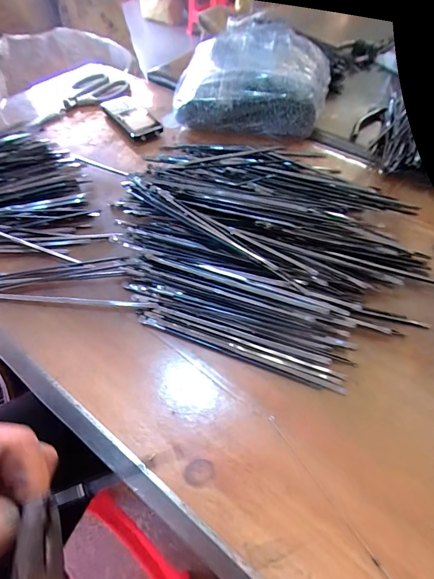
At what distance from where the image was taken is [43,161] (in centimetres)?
42.8

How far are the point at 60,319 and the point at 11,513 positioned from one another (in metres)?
0.180

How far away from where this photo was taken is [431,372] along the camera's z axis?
26.6 cm

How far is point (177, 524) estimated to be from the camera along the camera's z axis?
210mm

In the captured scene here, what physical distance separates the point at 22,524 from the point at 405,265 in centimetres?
36.3

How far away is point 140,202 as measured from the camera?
0.332 m

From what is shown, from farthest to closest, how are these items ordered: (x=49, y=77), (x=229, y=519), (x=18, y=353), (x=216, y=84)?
(x=49, y=77)
(x=216, y=84)
(x=18, y=353)
(x=229, y=519)

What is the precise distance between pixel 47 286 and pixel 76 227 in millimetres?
85

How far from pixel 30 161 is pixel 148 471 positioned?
419mm

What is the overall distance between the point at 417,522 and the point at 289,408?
104 mm

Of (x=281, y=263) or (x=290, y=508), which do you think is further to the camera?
(x=281, y=263)

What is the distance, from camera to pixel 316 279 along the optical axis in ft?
0.979

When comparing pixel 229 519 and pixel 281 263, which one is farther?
pixel 281 263

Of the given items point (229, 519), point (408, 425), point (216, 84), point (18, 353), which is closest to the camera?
point (229, 519)

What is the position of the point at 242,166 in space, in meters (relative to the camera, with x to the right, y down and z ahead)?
(0.032, -0.153, 0.386)

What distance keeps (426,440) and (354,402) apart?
5.5 centimetres

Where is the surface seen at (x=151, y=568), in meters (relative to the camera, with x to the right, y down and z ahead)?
(-0.113, 0.480, 0.534)

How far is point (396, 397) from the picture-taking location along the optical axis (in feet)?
0.835

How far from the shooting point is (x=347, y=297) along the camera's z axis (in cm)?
29.8

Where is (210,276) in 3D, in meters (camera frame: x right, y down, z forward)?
(-0.006, -0.013, 0.306)

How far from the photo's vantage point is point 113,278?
0.317 metres

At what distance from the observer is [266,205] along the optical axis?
322 mm

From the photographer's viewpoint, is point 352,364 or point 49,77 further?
point 49,77
